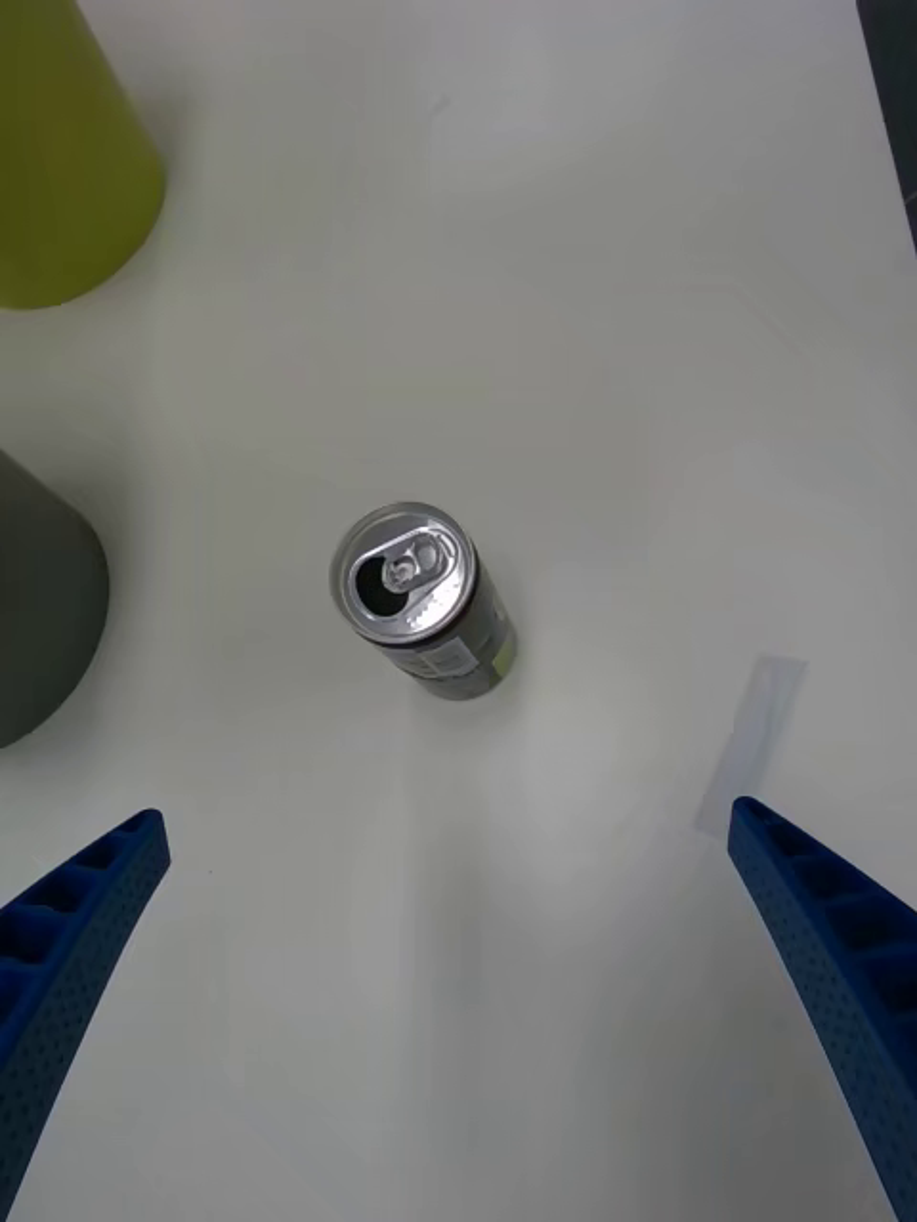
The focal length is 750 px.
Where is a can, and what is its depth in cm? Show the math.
Position in the image: (419, 587)
Edge pixels: (380, 649), (476, 553)
Span in the image = sqrt((476 - 380)^2 + (649 - 553)^2) = 136 px
Actual span: about 4.7 cm
Depth = focal length * actual span / span in the image = 750 * 4.7 / 136 = 25.9 cm
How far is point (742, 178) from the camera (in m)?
0.40
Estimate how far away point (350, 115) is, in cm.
47.7
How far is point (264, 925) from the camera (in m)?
0.34
